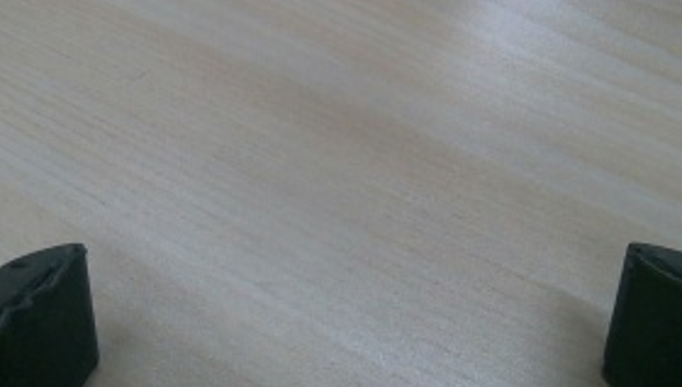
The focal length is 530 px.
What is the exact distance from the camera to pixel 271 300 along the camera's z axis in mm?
105

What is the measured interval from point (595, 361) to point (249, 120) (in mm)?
89

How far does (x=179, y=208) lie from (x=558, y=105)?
0.093 metres

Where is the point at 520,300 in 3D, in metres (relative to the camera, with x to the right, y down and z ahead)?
(0.036, 0.022, 0.108)

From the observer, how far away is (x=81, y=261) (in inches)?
2.96

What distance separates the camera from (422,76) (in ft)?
0.442

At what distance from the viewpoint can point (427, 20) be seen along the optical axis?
5.66 inches

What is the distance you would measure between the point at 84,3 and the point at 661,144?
14.9 cm

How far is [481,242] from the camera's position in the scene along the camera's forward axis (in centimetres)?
11.4

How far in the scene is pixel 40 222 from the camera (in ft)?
0.357

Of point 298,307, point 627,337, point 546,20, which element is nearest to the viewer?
point 627,337

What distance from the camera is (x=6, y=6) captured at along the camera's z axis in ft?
0.453

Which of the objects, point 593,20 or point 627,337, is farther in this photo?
point 593,20

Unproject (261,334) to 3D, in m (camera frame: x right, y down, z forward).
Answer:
(-0.015, 0.028, 0.101)

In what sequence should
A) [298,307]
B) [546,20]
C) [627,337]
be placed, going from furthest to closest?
[546,20], [298,307], [627,337]

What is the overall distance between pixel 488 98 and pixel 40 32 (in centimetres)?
11.6

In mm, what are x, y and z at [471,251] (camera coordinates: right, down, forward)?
(27, 12, 113)

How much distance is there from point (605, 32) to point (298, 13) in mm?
80

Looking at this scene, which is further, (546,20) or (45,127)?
(546,20)

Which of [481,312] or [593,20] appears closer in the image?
[481,312]

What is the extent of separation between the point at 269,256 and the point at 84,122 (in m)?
0.056

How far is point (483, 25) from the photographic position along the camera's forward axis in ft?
0.473

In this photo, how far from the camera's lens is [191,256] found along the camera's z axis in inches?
4.24
